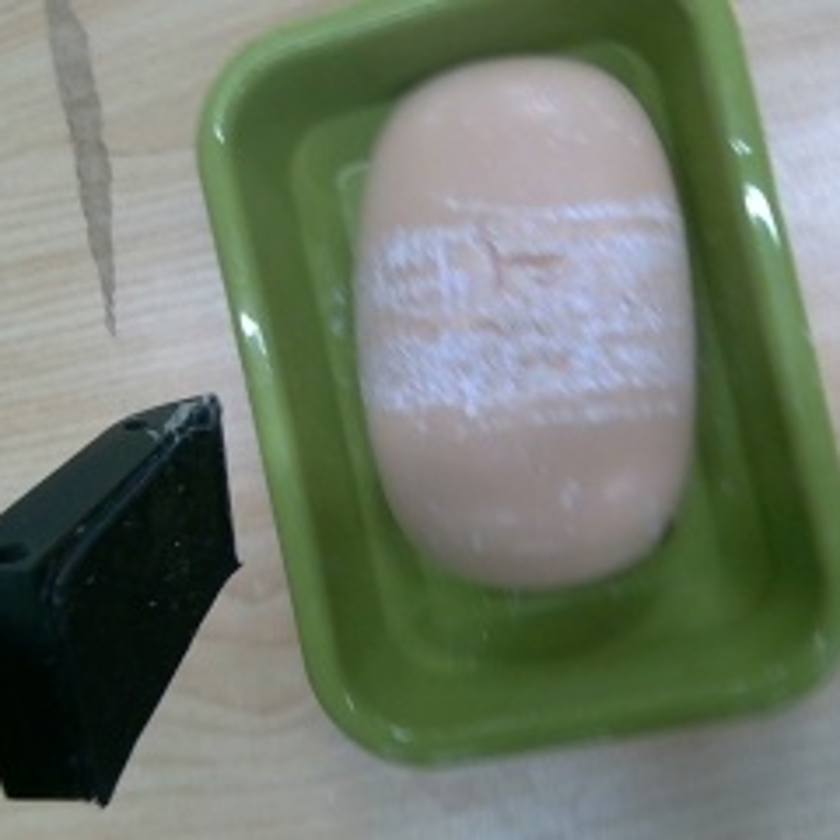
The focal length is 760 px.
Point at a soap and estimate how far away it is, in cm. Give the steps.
Location: (526, 323)
Opposite edges: (506, 61), (543, 585)
Apparent size = √((543 - 506)² + (585 - 61)²) = 525 px
Actual size ≈ 8.8 cm
Distance from the camera = focal length · actual size / apparent size = 760 · 8.8 / 525 = 12.7 cm
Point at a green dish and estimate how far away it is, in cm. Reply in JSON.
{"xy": [799, 509], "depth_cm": 12.2}
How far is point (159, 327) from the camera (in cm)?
17.1
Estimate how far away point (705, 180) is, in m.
0.13
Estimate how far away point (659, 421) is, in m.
0.12
